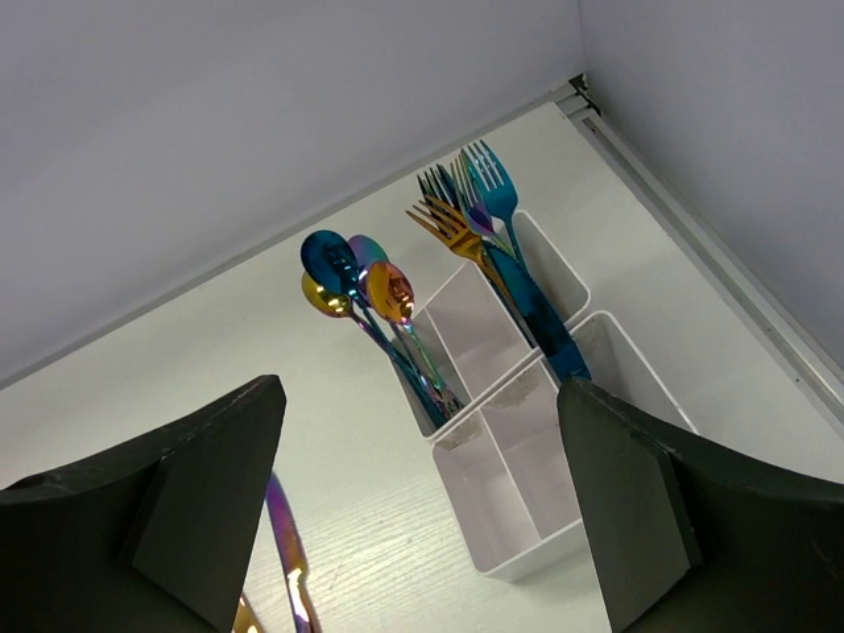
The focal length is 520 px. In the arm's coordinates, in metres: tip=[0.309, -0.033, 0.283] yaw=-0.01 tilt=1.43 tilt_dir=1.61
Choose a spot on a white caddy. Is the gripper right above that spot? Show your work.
White caddy: pixel (528, 559)
Where the gripper would land: (550, 533)
Gap right in the picture ≈ -0.013 m
Gap up in the picture ≈ -0.018 m
Picture right, in the arm's axes = (cos(yaw), sin(yaw)) = (cos(-0.01), sin(-0.01)) = (1.000, -0.010)
Picture up, in the arm's axes = (-sin(yaw), cos(yaw)) = (0.010, 1.000)
Move = gap right × picture right + gap up × picture up = -0.013 × (1.000, -0.010) + (-0.018) × (0.010, 1.000) = (-0.013, -0.018) m
Target = tip + move = (0.309, -0.033) + (-0.013, -0.018) = (0.296, -0.051) m
Distance to move = √((-0.013)² + (-0.018)²) = 0.022 m
Lined up (within 0.02 m)? 0.022 ≥ 0.02, so no
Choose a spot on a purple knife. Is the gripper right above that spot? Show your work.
Purple knife: pixel (284, 554)
Where the gripper would land: (550, 533)
Gap right in the picture ≈ -0.230 m
Gap up in the picture ≈ 0.002 m
Picture right, in the arm's axes = (cos(yaw), sin(yaw)) = (cos(-0.01), sin(-0.01)) = (1.000, -0.010)
Picture up, in the arm's axes = (-sin(yaw), cos(yaw)) = (0.010, 1.000)
Move = gap right × picture right + gap up × picture up = -0.230 × (1.000, -0.010) + 0.002 × (0.010, 1.000) = (-0.230, 0.004) m
Target = tip + move = (0.309, -0.033) + (-0.230, 0.004) = (0.079, -0.029) m
Distance to move = √((-0.230)² + 0.004²) = 0.230 m
Lined up (within 0.02 m)? 0.230 ≥ 0.02, so no
